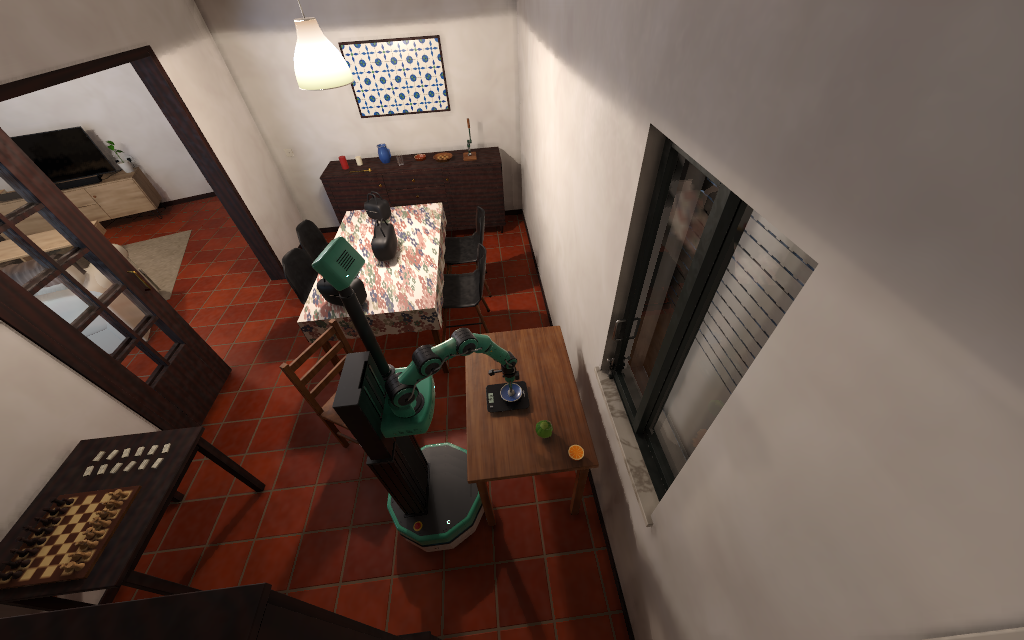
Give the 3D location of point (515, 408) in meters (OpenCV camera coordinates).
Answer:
(0.018, 0.452, 1.861)

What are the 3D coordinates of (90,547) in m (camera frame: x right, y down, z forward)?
(-1.753, 0.946, 1.516)

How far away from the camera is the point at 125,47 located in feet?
7.984

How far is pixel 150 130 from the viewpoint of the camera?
16.045 feet

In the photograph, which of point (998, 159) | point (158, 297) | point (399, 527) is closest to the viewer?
point (998, 159)

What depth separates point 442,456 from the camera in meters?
2.238

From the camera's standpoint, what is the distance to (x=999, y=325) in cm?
36.0

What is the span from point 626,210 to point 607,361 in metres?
0.746

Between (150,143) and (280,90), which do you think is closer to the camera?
(280,90)

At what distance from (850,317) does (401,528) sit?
212.8cm

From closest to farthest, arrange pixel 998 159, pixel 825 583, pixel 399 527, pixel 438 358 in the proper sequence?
pixel 998 159
pixel 825 583
pixel 438 358
pixel 399 527

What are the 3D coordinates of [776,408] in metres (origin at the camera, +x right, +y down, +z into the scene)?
(0.486, 0.162, 0.669)

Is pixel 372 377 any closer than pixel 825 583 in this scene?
No

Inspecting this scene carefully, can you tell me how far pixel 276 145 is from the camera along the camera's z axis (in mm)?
3943

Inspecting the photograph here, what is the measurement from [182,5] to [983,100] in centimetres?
471.4

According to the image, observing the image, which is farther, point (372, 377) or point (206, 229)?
point (206, 229)

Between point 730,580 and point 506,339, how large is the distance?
5.071 feet

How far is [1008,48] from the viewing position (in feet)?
1.097

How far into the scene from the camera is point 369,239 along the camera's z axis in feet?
10.168

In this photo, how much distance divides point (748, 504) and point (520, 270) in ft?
10.906

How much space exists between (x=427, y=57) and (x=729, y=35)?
12.106 feet

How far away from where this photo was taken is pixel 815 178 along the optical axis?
1.776ft

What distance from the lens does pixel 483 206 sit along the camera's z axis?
4194 mm
